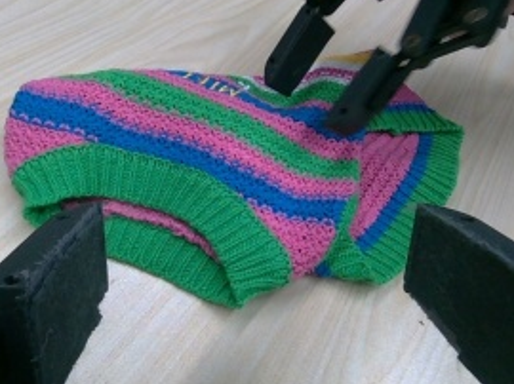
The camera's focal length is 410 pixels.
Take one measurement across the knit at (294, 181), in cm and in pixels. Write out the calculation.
Physical span ≈ 21.8 cm
Edge pixels: (23, 197), (456, 172)
Apparent span = √((456 − 23)² + (197 − 172)²) = 434 px
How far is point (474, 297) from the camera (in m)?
0.076
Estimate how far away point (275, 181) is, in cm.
18.5
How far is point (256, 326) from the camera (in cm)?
16.3
